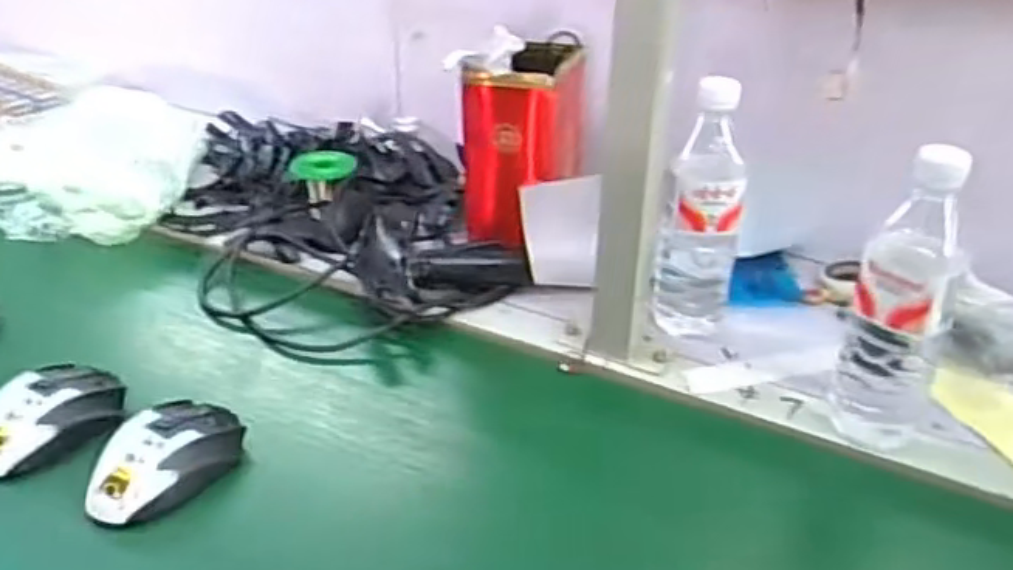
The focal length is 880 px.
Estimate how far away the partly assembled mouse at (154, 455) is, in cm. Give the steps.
Edge pixels: (86, 516), (234, 412)
True size ≈ 12.9 cm
Size in pixels = sqrt((234 - 86)^2 + (516 - 412)^2) = 181 px
Distance = focal length * true size / size in pixels = 880 * 12.9 / 181 = 62.7 cm
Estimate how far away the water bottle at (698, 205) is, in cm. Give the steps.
Edge pixels: (727, 77), (681, 335)
True size ≈ 22.5 cm
Size in pixels = sqrt((727 - 681)^2 + (335 - 77)^2) = 262 px
Distance = focal length * true size / size in pixels = 880 * 22.5 / 262 = 75.6 cm
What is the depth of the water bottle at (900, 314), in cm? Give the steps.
Edge pixels: (938, 142), (868, 446)
True size ≈ 22.4 cm
Size in pixels = sqrt((938 - 868)^2 + (446 - 142)^2) = 312 px
Distance = focal length * true size / size in pixels = 880 * 22.4 / 312 = 63.2 cm
